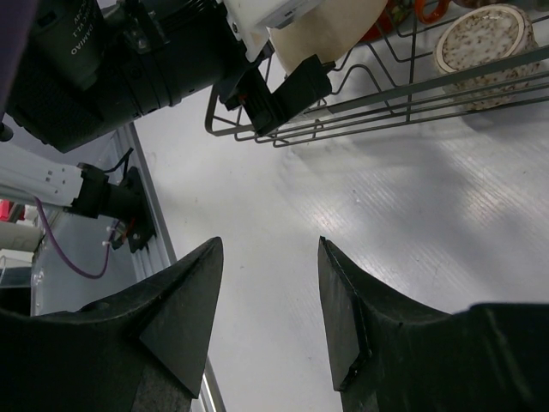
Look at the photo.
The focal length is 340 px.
Estimate how far from the lens the spot at pixel (448,287) is. Answer in centimetres. Tell me briefly.
=> Depth: 27.9cm.
When you look at this picture and think about how far things are from the camera, which would you say is nearer, the spot at pixel (495,154) or the spot at pixel (337,178)? Tell me briefly.
=> The spot at pixel (495,154) is nearer.
Give the depth of the spot at pixel (381,257) relative to the camera. Answer in centimetres. Tell me briefly.
=> It's roughly 32.4cm from the lens.
Which of the spot at pixel (180,305) and the spot at pixel (448,149) is at the greater distance from the camera? Tell me briefly.
=> That would be the spot at pixel (448,149).
From the viewpoint of this shot, is the spot at pixel (437,208) under 50cm away?
=> yes
Measure the straight-line distance from the spot at pixel (448,149) to the spot at pixel (381,257). Answer in centimetres. Tell me briefly.
=> Around 11.7cm, point to point.
